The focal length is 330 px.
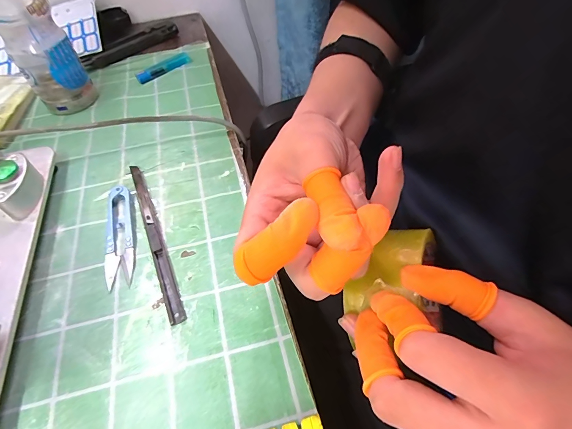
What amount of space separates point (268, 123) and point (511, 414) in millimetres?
386

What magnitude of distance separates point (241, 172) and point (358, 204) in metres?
0.18

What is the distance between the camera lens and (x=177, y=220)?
11.66 inches

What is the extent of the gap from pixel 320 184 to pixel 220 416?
157 millimetres

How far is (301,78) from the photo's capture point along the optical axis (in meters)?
0.58

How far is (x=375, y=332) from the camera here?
0.19 m

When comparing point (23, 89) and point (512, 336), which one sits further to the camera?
point (23, 89)

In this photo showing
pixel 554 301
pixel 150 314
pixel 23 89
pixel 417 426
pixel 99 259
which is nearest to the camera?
pixel 417 426

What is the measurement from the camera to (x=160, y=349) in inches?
9.05

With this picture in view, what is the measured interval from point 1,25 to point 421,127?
15.70 inches

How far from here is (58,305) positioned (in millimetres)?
250

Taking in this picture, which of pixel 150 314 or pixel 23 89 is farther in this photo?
pixel 23 89

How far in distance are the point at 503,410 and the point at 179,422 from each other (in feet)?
0.58

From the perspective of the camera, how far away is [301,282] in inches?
7.12

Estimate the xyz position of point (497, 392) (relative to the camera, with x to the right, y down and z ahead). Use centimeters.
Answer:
(8.7, 7.4, 13.9)

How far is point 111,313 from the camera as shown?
0.24 meters

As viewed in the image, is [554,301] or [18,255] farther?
[18,255]

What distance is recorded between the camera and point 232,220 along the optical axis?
295mm

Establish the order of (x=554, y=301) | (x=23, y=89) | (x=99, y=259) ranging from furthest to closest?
(x=23, y=89) > (x=99, y=259) > (x=554, y=301)

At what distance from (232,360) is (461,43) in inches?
9.74

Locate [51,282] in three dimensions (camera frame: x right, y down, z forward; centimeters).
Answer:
(-19.1, 5.6, 26.2)

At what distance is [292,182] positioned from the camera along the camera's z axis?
20.2 cm

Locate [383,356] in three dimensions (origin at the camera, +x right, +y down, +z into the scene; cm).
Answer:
(5.1, 7.4, 17.4)
